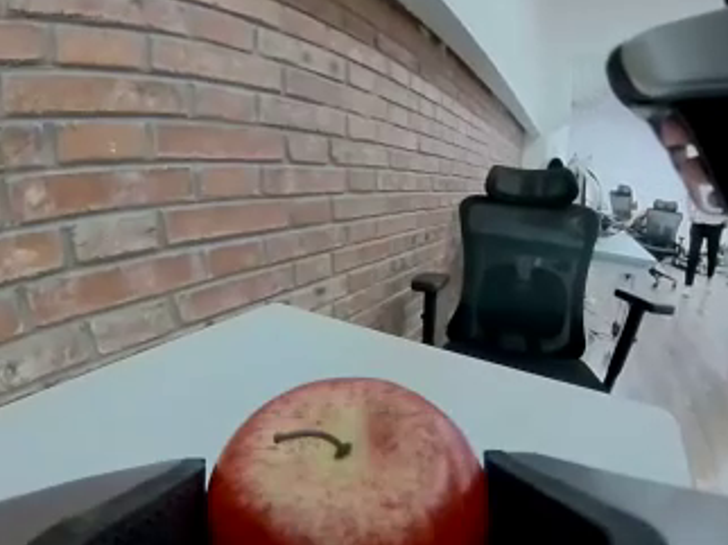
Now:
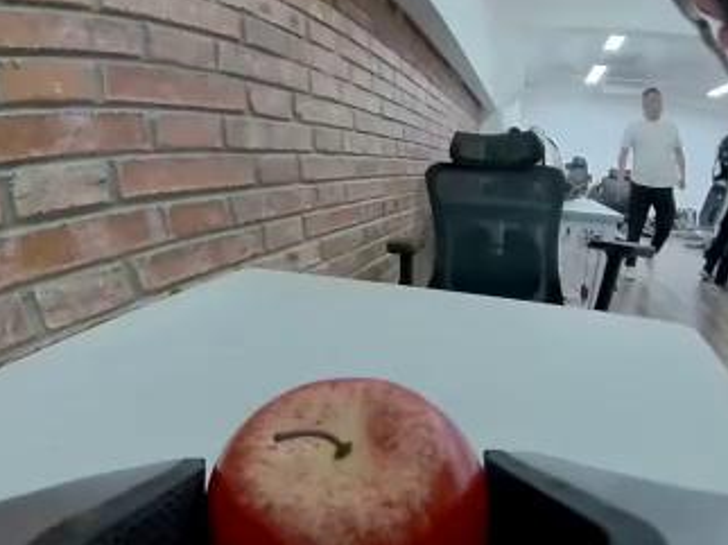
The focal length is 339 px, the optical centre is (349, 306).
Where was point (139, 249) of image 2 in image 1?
[181, 288]
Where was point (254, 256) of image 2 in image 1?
[284, 291]
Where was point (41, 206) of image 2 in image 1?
[98, 252]
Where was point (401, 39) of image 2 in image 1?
[443, 72]
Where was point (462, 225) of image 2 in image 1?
[491, 258]
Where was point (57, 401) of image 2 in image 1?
[108, 422]
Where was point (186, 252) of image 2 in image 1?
[222, 289]
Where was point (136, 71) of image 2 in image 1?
[183, 128]
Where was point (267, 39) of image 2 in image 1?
[307, 87]
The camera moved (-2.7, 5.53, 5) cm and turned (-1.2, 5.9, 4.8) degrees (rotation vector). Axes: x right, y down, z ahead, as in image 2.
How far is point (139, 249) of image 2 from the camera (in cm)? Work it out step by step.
Same point in image 1: (181, 288)
Lens distortion: too large to triangulate
Depth by eye ~ 37.5 cm
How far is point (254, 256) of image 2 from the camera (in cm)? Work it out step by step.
Same point in image 1: (284, 291)
Lens distortion: small
Corrected for the turn = (284, 291) rotated by (1.2, -5.9, -4.8) degrees = (246, 291)
Parallax in y = 291 - 256 = 35 px
Pixels from centre = 291 - 306 = -15 px
Depth = (focal length * move down - pixels from centre * move ahead) / parallax = (339 * 5.53 - (-15) * 5) / 35 = (1874.67 - (-75)) / 35 = 1949.67 / 35 = 55.7 cm
